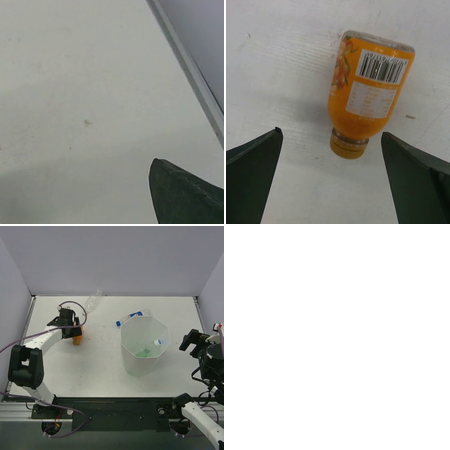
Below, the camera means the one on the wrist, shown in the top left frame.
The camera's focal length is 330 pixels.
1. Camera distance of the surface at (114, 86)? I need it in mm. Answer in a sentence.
The surface at (114, 86) is at a depth of 568 mm.
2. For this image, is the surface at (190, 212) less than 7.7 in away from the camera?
Yes
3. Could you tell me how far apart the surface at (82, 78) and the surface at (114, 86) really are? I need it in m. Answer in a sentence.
Measured in 3D, the distance from the surface at (82, 78) to the surface at (114, 86) is 0.057 m.
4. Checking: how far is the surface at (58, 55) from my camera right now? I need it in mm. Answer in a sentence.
The surface at (58, 55) sits 595 mm from the camera.
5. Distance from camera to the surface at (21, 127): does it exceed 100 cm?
No
